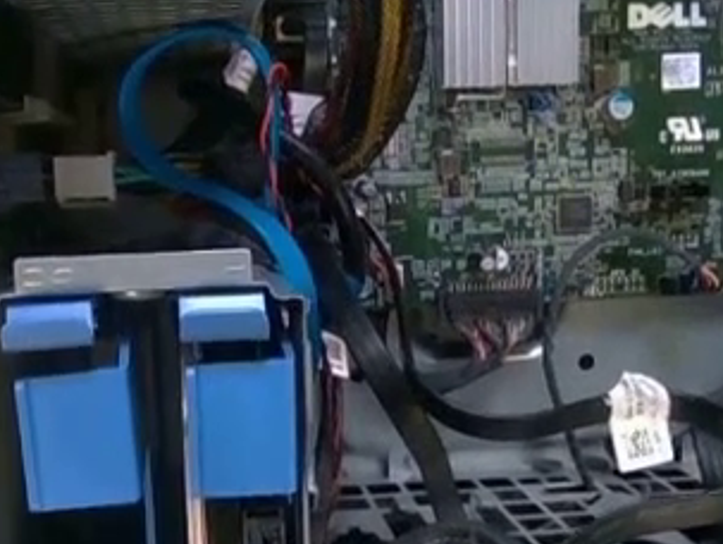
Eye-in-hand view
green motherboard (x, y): [643, 75]
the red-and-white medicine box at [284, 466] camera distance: red-and-white medicine box not found
